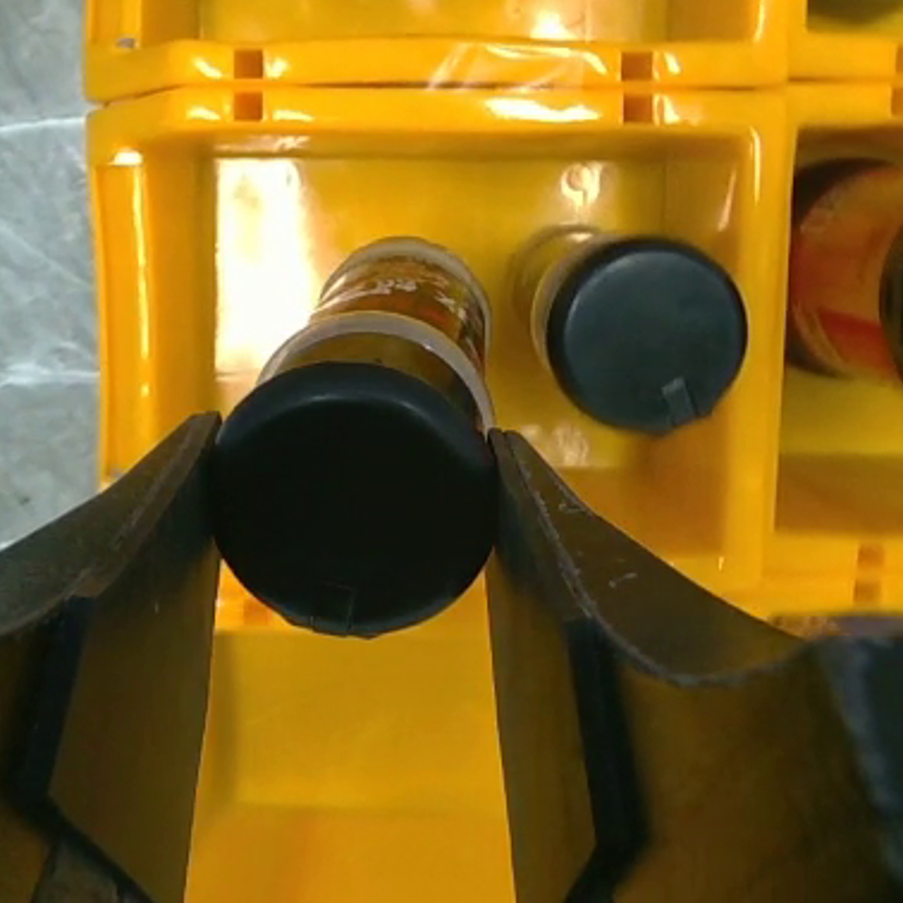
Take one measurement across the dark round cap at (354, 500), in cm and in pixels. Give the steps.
Physical size ≈ 3.8 cm
Opposite edges: (354, 364), (354, 634)
Size in the image = 634 − 364 = 270 px
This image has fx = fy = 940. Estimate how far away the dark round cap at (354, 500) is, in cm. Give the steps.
Depth = focal length × physical size ÷ size in the image = 940 × 3.8 ÷ 270 = 13.2 cm
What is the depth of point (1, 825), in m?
0.065
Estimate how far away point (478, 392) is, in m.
0.150
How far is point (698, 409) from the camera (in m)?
0.191
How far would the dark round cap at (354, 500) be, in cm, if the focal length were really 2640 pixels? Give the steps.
Depth = focal length × physical size ÷ size in the image = 2640 × 3.8 ÷ 270 = 37.2 cm
